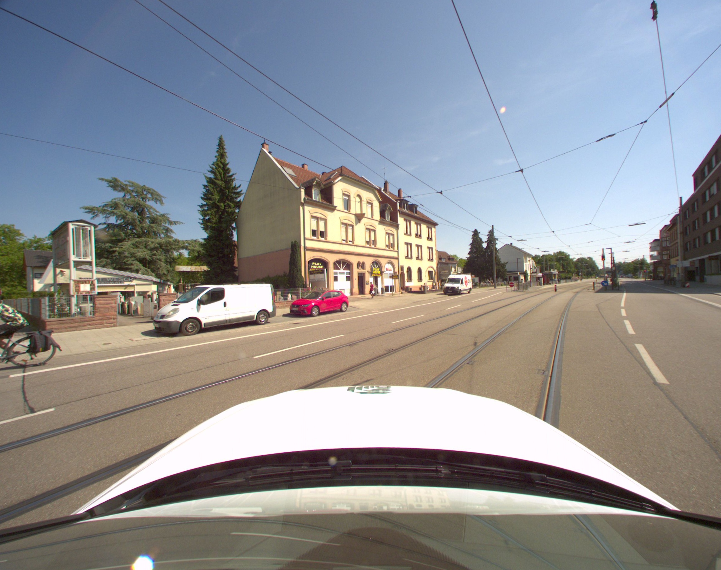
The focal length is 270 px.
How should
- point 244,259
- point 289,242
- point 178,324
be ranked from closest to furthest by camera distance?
point 178,324, point 289,242, point 244,259

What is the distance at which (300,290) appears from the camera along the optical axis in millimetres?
23372

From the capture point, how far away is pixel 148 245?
52.9 m

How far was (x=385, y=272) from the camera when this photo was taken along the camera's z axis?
1361 inches

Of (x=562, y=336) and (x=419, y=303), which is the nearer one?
(x=562, y=336)

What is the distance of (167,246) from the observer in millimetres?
58984

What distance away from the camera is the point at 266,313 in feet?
43.2

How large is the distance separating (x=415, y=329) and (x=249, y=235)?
26.5m

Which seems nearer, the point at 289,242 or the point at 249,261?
the point at 289,242

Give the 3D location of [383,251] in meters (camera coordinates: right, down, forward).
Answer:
(2.23, -3.92, 33.93)

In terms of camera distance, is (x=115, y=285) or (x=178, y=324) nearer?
(x=178, y=324)

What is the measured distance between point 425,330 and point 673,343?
19.0 ft

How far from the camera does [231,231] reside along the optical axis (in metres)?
31.5

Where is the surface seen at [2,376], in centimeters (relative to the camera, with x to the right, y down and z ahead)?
(-780, 198, 580)

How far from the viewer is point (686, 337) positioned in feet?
22.0

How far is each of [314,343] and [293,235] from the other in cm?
1910

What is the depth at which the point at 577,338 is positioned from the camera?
22.7 feet

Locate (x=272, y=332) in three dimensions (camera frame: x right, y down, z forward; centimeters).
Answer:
(-362, 190, 1050)

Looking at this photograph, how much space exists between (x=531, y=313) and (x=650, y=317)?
3.83 meters

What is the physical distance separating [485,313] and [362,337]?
25.9ft

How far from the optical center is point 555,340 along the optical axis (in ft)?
22.3

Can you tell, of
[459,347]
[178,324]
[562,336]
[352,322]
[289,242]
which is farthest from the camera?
[289,242]

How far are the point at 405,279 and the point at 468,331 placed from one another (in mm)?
29569
